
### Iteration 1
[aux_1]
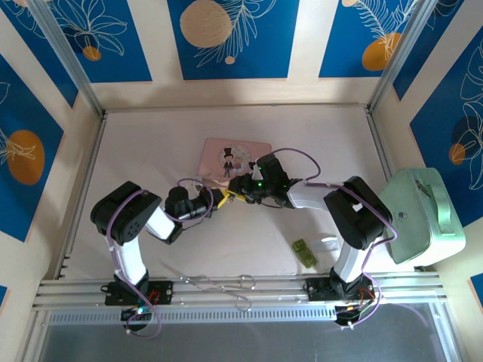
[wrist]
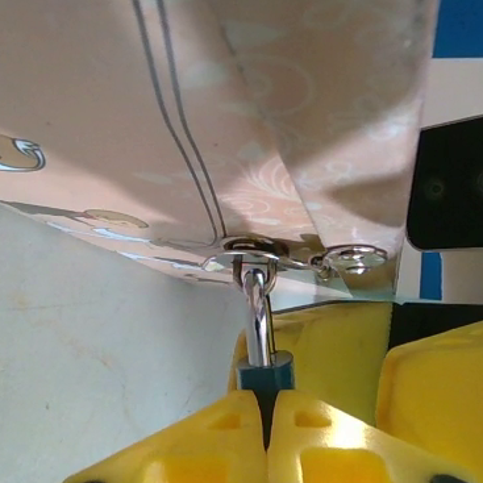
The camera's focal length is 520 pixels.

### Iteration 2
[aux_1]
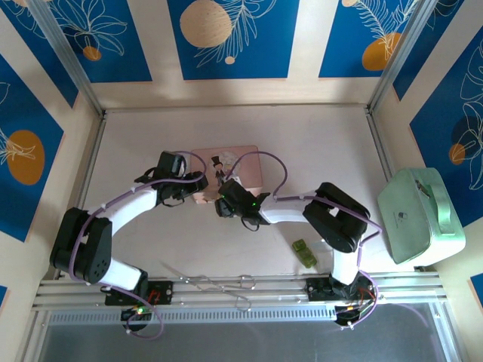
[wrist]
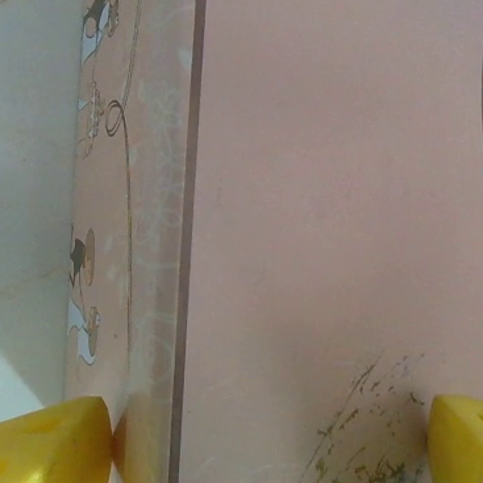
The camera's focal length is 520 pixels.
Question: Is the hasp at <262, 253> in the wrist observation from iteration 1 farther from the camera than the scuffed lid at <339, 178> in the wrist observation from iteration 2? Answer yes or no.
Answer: yes

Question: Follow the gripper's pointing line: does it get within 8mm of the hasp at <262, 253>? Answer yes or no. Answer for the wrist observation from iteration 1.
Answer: no

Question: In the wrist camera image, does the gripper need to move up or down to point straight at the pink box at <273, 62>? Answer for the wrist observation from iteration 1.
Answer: up

